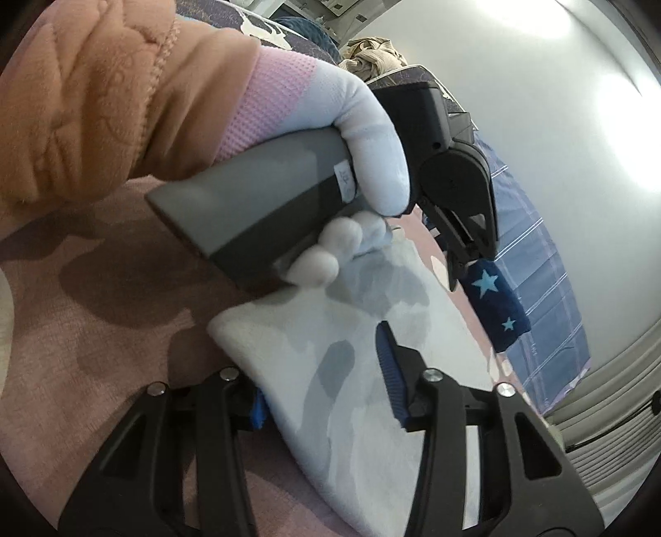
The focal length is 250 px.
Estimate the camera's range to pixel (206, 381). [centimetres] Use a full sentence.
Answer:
The photo places pixel (206, 381) at a depth of 6.7 cm.
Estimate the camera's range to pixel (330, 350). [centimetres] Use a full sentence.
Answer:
The photo places pixel (330, 350) at a depth of 11.5 cm.
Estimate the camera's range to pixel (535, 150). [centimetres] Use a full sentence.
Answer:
The photo places pixel (535, 150) at a depth of 87.4 cm.
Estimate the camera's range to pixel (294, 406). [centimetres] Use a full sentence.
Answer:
The photo places pixel (294, 406) at a depth of 8.3 cm.
